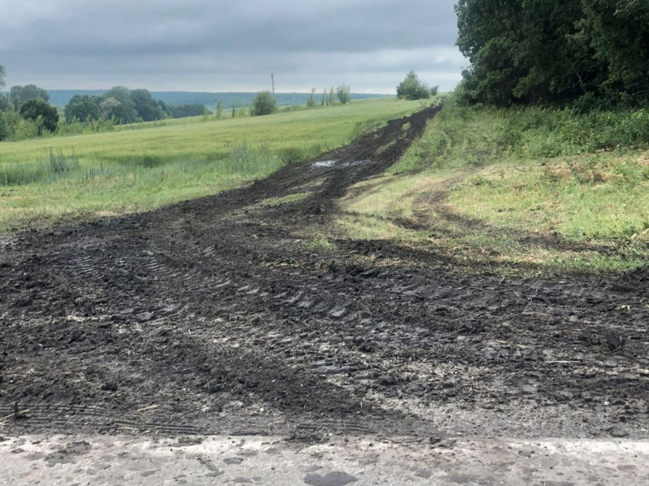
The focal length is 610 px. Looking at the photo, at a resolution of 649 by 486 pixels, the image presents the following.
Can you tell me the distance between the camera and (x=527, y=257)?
6814 mm

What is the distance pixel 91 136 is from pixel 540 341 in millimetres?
63497

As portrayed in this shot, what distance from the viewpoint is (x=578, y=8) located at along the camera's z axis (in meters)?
21.9

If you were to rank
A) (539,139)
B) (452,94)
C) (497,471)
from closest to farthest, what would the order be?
1. (497,471)
2. (539,139)
3. (452,94)

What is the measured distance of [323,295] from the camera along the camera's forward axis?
577 cm

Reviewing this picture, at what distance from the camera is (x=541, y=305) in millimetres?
5138

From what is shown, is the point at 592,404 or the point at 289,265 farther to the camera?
the point at 289,265

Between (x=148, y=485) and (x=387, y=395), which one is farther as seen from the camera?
(x=387, y=395)

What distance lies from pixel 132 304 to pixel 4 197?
13.0m

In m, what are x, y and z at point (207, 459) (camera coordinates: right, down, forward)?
(-0.59, 1.09, 3.10)

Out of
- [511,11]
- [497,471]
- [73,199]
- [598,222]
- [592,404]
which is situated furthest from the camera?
[511,11]

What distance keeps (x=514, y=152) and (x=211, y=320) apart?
581 inches

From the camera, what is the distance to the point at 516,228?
29.0ft

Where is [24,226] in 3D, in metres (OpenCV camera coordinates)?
(-5.51, -0.30, 11.43)

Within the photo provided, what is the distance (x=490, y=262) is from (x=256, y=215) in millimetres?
6035

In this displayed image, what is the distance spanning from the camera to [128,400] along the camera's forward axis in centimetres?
383

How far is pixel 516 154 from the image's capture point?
1774 centimetres

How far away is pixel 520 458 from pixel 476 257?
4192mm

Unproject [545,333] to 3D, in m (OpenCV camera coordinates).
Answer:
(1.64, 0.67, 4.51)

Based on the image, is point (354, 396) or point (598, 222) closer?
point (354, 396)

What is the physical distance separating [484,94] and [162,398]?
1295 inches

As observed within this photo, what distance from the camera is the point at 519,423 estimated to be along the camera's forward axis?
330 cm

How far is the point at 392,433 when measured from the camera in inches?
129
